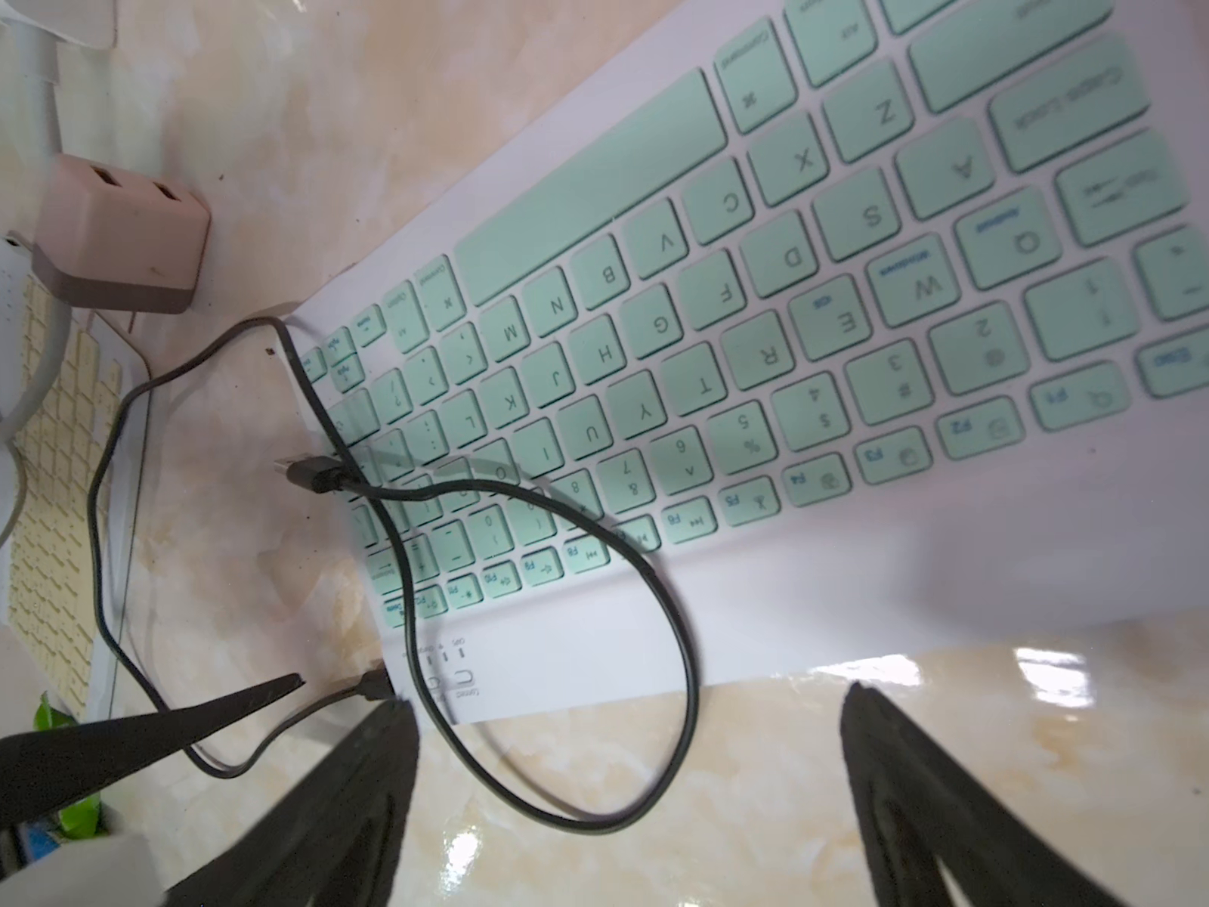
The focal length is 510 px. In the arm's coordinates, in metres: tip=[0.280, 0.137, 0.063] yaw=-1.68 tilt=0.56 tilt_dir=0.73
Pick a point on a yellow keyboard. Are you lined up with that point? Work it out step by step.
Yellow keyboard: pixel (61, 442)
Going straight down, the gripper lands at: (705, 614)
Gap right in the picture ≈ -0.366 m
Gap up in the picture ≈ 0.026 m
Picture right, in the arm's axes = (cos(yaw), sin(yaw)) = (cos(-1.68), sin(-1.68)) = (-0.109, -0.994)
Picture up, in the arm's axes = (-sin(yaw), cos(yaw)) = (0.994, -0.109)
Move = gap right * picture right + gap up * picture up = -0.366 * (-0.109, -0.994) + 0.026 * (0.994, -0.109) = (0.066, 0.361) m
Target = tip + move = (0.280, 0.137) + (0.066, 0.361) = (0.346, 0.498) m
Length of the move = sqrt(0.066^2 + 0.361^2) = 0.367 m
Lined up (within 0.02 m)? 0.367 >= 0.02, so no
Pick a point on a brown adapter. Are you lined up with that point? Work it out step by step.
Brown adapter: pixel (122, 234)
Going straight down, the gripper lands at: (705, 614)
Gap right in the picture ≈ -0.212 m
Gap up in the picture ≈ 0.109 m
Picture right, in the arm's axes = (cos(yaw), sin(yaw)) = (cos(-1.68), sin(-1.68)) = (-0.109, -0.994)
Picture up, in the arm's axes = (-sin(yaw), cos(yaw)) = (0.994, -0.109)
Move = gap right * picture right + gap up * picture up = -0.212 * (-0.109, -0.994) + 0.109 * (0.994, -0.109) = (0.131, 0.199) m
Target = tip + move = (0.280, 0.137) + (0.131, 0.199) = (0.411, 0.336) m
Length of the move = sqrt(0.131^2 + 0.199^2) = 0.238 m
Lined up (within 0.02 m)? 0.238 >= 0.02, so no
